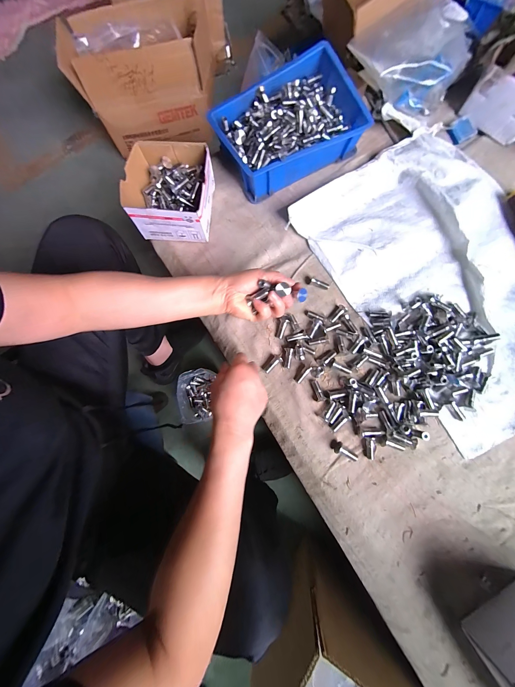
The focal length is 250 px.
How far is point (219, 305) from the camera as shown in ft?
1.16

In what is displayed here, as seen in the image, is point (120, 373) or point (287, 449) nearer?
point (287, 449)

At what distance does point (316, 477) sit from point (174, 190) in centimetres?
55.8

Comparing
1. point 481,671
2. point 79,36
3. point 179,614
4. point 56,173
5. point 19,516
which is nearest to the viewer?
point 19,516

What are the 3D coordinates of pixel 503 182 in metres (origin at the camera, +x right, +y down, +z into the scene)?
(0.501, -0.328, 0.502)

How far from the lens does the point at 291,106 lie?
44.9 centimetres

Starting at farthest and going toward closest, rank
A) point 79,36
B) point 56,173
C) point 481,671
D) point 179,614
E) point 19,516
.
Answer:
point 56,173 → point 79,36 → point 481,671 → point 179,614 → point 19,516

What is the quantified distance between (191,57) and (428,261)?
89.7cm

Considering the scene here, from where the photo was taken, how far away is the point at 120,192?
438 mm

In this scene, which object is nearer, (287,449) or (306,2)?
(287,449)

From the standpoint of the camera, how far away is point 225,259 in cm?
48.4

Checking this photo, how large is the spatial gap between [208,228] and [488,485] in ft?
2.11

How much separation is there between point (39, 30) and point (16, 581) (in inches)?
82.96

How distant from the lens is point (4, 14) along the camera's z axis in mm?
1191

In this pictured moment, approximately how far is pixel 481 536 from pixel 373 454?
19.1 cm

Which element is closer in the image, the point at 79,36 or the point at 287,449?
the point at 287,449

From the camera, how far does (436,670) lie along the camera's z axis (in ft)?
1.10

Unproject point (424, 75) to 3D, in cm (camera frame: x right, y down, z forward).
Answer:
(32.5, -52.1, 47.9)

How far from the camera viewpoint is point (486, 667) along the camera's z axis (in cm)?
31.0

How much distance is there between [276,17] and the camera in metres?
1.17

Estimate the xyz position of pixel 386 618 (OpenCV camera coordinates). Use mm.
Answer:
(190, 407, 364)

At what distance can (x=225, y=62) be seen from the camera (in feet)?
3.21

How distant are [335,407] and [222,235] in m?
0.39
